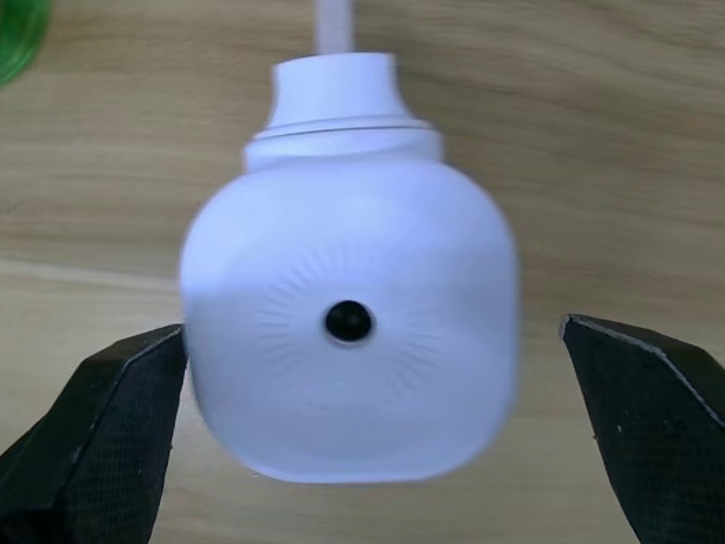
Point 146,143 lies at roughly 12.1 cm from the camera.
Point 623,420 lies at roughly 8.5 cm from the camera.
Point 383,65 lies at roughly 9.4 cm from the camera.
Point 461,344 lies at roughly 8.7 cm from the camera.
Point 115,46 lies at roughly 12.1 cm from the camera.
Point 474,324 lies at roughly 8.7 cm from the camera.
